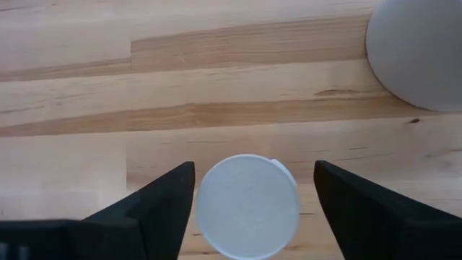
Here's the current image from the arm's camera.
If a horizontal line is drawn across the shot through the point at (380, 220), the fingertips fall above it.
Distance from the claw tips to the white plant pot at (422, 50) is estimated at 17 centimetres.
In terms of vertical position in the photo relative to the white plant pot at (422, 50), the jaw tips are further down.
